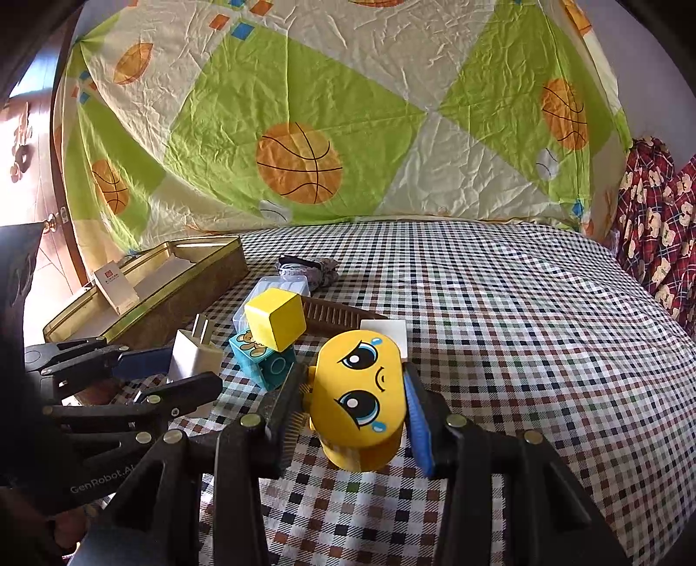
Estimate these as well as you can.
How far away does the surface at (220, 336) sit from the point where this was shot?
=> 23.0 centimeters
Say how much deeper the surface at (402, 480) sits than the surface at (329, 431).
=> 2.3 centimeters
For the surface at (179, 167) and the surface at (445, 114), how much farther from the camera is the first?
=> 6.6 centimeters
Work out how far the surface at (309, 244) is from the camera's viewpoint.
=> 42.0 centimeters
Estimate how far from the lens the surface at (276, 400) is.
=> 8.9 centimeters
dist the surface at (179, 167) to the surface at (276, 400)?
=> 56.7 centimeters
